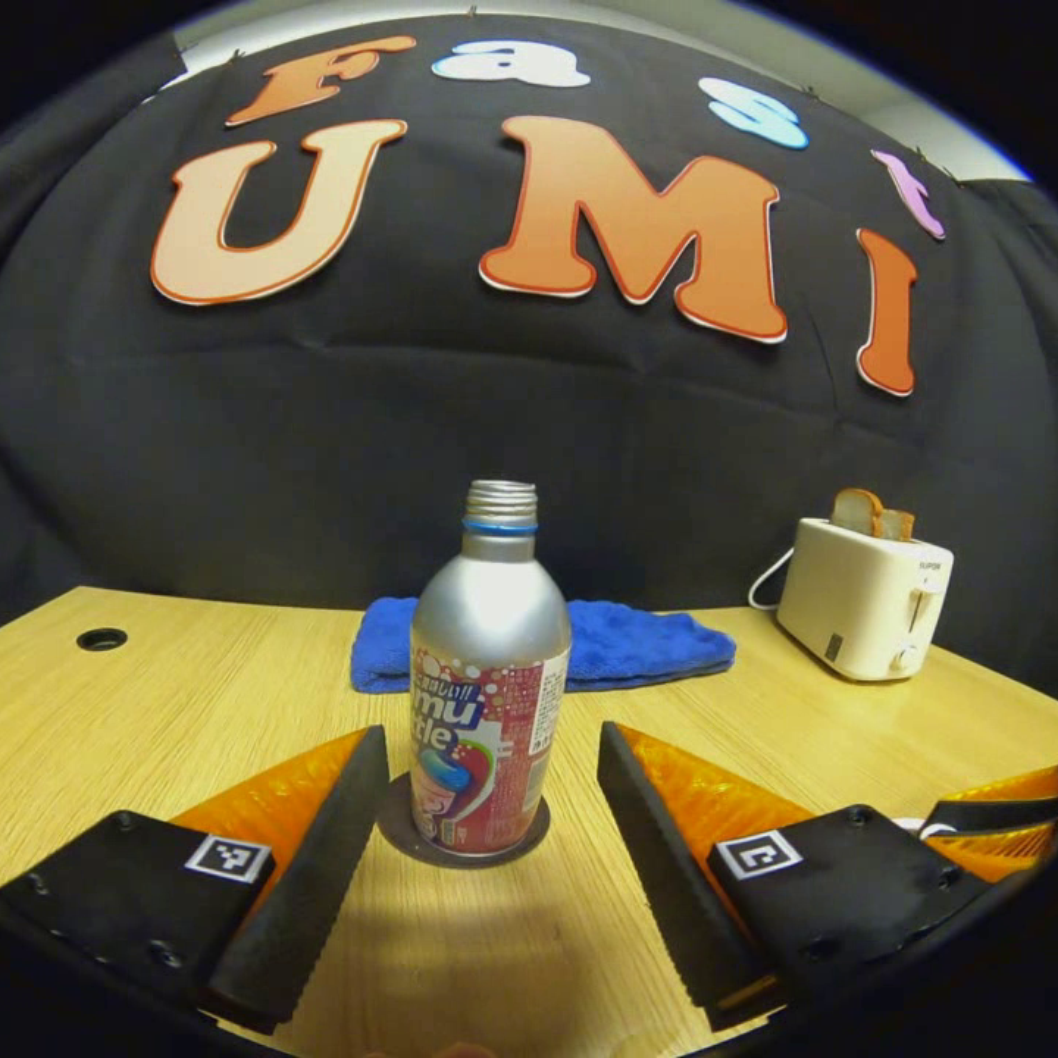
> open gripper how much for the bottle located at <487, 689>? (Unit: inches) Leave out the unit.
2.0
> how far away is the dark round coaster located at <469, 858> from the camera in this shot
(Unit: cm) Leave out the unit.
16.0
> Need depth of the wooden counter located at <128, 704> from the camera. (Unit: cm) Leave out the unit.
23.5
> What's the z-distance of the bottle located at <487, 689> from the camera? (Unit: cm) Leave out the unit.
13.9
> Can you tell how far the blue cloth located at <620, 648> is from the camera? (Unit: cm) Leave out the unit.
36.0
